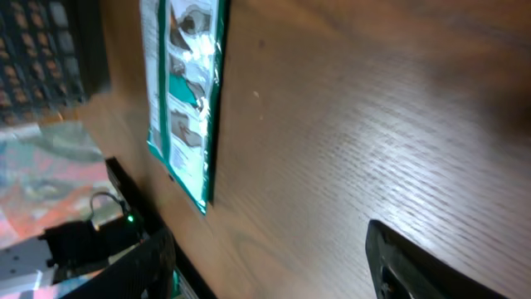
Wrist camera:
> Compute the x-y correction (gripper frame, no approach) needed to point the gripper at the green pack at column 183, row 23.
Left 2.5 inches; up 2.9 inches.
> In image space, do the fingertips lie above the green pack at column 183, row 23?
No.
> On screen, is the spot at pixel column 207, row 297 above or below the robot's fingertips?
Below.
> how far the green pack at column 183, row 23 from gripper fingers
Approx. 7.4 inches.
